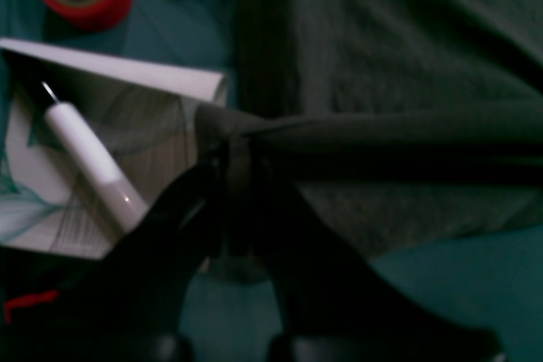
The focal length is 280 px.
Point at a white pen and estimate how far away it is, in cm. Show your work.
Pixel: (95, 160)
Endpoints: (62, 144), (88, 125)
Apparent span = √((88 - 62)² + (144 - 125)²) = 32 px
True span ≈ 1.7 cm
Depth = focal length × true span / apparent span = 280 × 1.7 / 32 = 14.9 cm
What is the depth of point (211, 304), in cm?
15.7
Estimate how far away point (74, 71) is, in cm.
15.5
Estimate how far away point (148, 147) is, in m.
0.157
